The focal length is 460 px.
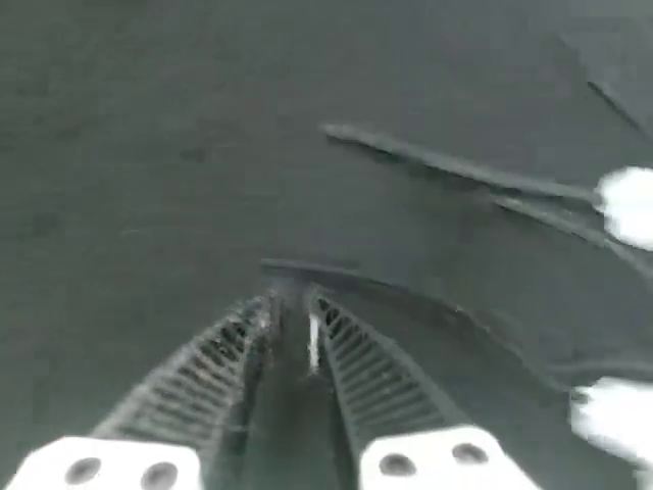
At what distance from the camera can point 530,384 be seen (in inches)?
6.96

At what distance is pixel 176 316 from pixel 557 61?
0.201 metres

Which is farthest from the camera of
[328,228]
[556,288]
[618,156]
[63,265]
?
[618,156]

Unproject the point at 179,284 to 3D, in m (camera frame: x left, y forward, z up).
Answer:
(0.044, 0.145, -0.014)

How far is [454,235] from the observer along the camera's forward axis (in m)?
0.179

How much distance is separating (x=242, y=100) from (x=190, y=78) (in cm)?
1.8

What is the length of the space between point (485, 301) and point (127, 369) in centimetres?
12.8

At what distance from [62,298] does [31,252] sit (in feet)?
0.053

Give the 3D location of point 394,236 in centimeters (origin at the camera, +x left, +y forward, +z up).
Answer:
(-2.7, 17.1, 0.1)

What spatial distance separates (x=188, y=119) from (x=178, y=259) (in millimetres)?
47

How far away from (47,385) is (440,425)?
0.109 m

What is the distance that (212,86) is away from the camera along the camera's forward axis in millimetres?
159

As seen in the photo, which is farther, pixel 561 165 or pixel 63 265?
pixel 561 165

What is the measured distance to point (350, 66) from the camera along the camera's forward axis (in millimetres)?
177

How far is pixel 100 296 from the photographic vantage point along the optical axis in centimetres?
13.8

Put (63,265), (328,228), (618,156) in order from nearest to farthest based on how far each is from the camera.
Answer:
1. (63,265)
2. (328,228)
3. (618,156)

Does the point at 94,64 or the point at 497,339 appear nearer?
the point at 94,64

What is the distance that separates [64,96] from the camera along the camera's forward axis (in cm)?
14.5

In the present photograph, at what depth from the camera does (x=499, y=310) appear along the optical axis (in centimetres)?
17.9

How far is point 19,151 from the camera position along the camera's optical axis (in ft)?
0.453

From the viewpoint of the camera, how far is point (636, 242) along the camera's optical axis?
0.207 m

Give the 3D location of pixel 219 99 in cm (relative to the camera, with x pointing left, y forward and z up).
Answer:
(3.5, 15.9, 4.8)

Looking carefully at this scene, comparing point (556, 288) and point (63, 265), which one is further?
point (556, 288)
